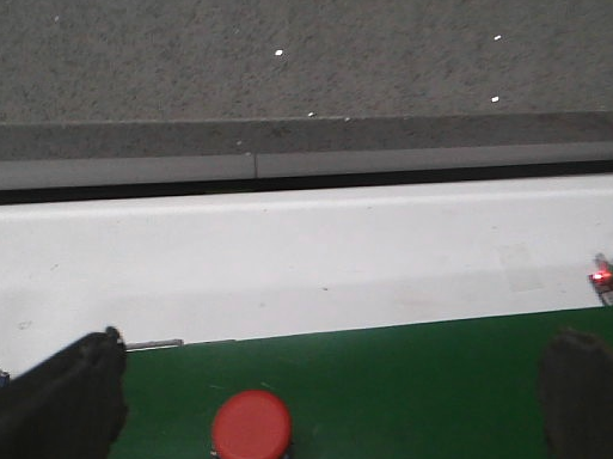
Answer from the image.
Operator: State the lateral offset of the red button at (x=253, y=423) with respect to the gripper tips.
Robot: Estimate: 1.6 inches to the left.
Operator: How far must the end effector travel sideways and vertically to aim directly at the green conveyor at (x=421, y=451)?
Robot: Jog 2.1 inches to the right and 6.8 inches down.
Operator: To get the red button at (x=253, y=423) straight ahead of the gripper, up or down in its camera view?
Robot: In the picture, down.
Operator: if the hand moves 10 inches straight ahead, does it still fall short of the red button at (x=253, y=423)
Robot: No.
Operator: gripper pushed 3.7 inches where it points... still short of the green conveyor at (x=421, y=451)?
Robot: Yes.
